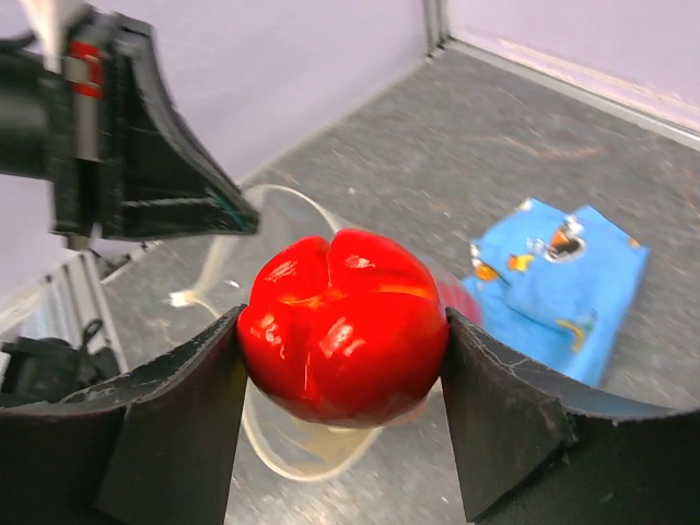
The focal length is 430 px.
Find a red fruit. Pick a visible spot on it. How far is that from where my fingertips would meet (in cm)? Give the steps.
Where the fingertips would meet: pixel (344, 312), depth ≈ 14.9 cm
Red fruit: pixel (343, 323), depth ≈ 10.7 cm
Forward = object depth - fingertip depth = 10.7 - 14.9 = -4.2 cm
Right of the fingertips ≈ 0.0 cm
Down from the fingertips ≈ -0.2 cm
Straight-line distance = sqrt(forward^2 + right^2 + down^2) = sqrt((-4.2)^2 + 0.0^2 + (-0.2)^2) = 4.2 cm
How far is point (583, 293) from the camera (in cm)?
38.3
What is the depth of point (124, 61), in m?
0.17
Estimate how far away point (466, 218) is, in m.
0.53
